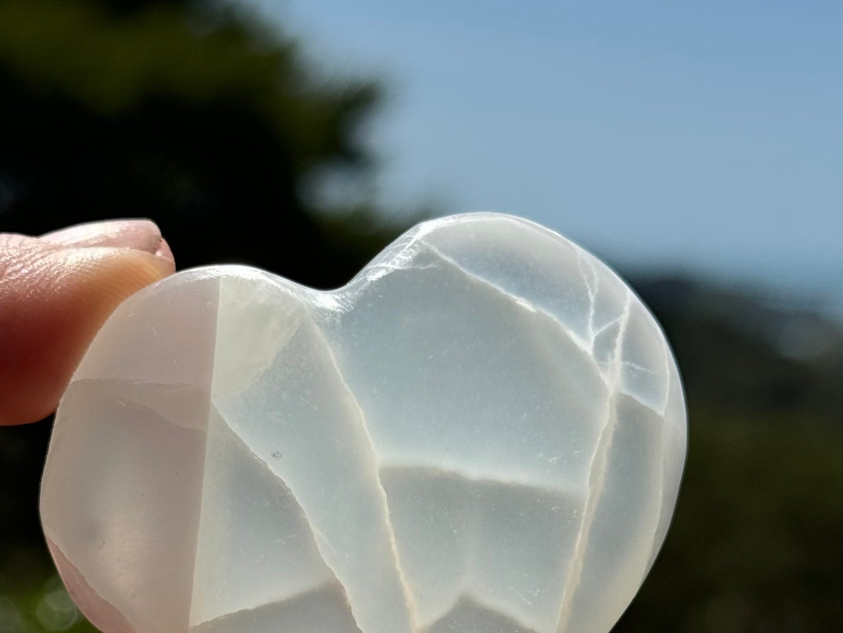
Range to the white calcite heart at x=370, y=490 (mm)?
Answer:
152 millimeters
